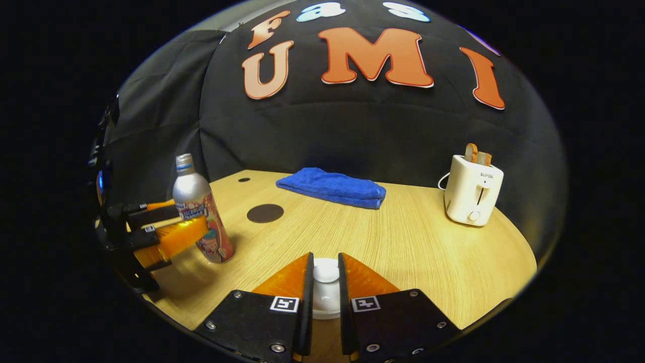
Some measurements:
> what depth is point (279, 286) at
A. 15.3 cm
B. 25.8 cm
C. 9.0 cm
C
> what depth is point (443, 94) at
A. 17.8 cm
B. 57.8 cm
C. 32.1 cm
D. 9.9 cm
C
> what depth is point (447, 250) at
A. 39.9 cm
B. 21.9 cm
B
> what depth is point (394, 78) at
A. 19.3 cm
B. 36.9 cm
B
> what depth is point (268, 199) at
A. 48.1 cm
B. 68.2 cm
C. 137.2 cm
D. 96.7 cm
A
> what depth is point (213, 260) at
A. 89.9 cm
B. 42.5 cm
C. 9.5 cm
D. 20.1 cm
D
